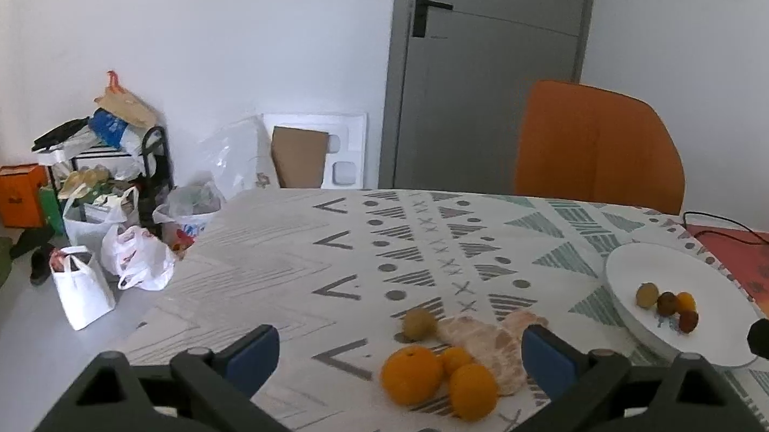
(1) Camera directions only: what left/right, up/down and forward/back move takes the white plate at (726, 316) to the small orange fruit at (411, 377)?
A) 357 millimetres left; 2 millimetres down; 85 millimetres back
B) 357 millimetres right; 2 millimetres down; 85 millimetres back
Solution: A)
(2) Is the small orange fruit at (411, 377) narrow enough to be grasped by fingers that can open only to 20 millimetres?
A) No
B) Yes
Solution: A)
